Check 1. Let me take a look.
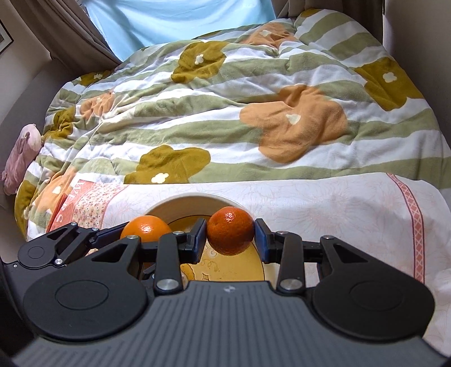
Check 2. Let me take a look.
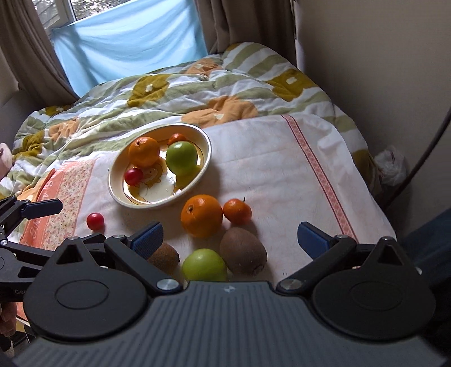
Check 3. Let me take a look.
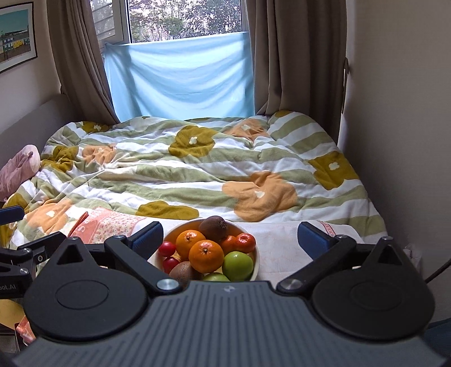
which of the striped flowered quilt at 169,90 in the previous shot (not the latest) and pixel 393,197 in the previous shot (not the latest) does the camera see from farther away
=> The striped flowered quilt at 169,90 in the previous shot (not the latest)
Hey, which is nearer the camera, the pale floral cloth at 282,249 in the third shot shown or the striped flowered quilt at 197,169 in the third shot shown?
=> The pale floral cloth
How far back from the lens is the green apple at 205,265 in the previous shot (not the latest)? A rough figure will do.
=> Approx. 0.21 metres
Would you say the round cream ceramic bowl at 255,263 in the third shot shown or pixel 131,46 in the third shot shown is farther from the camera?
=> Pixel 131,46 in the third shot shown
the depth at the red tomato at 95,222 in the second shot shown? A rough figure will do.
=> Approx. 0.30 metres
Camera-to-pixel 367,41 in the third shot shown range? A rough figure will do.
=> Approx. 0.79 metres
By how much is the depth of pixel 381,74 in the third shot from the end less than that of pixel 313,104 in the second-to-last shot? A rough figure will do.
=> 0.18 metres
